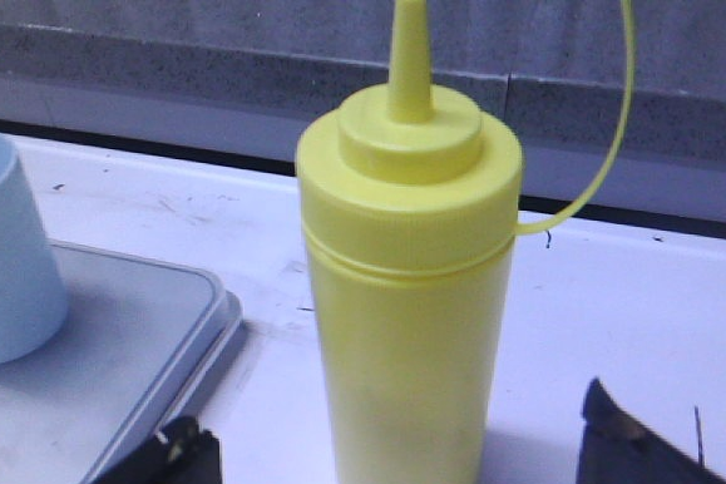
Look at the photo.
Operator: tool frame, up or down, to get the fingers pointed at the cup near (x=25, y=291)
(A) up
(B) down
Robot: B
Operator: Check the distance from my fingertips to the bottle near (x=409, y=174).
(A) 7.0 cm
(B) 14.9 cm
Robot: A
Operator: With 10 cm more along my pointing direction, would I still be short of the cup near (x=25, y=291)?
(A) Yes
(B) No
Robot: A
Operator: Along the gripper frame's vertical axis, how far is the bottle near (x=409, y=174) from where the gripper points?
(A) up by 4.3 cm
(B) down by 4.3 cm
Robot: A
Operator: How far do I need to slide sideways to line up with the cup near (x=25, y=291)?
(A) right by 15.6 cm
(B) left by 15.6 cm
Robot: B
